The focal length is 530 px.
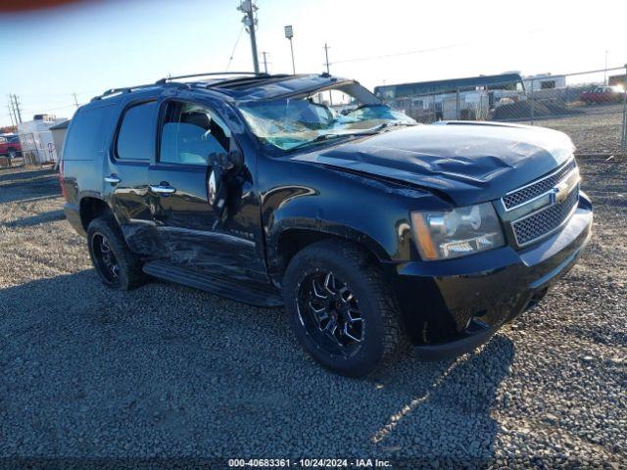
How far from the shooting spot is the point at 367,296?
297 cm

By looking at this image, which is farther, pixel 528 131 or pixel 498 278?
pixel 528 131

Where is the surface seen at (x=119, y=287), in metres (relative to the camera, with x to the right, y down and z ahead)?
(-2.05, 0.55, 5.57)

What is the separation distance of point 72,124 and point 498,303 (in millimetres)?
5040

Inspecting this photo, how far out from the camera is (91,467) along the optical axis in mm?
2713

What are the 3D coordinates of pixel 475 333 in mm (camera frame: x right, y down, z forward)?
(881, 535, 2869)

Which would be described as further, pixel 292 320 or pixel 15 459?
pixel 292 320

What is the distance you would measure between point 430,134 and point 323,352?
1.74m

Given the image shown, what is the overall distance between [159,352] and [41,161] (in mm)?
31145

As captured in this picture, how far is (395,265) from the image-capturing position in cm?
288

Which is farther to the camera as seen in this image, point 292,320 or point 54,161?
point 54,161

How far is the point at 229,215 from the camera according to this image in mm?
3793

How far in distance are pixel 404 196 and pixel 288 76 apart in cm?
246

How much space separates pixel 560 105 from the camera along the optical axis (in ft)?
108

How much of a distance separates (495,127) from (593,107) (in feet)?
137

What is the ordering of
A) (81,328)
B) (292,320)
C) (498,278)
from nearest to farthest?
(498,278) → (292,320) → (81,328)

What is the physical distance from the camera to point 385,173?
2988 mm

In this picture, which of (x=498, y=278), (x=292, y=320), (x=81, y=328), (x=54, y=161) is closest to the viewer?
(x=498, y=278)

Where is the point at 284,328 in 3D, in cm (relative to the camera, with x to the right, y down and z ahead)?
(-23, 74, 419)

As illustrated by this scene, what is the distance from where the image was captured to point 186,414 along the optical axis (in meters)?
3.12

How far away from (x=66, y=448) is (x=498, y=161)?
294 cm

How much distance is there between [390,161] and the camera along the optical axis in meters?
3.16

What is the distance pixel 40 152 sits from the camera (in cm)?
3072
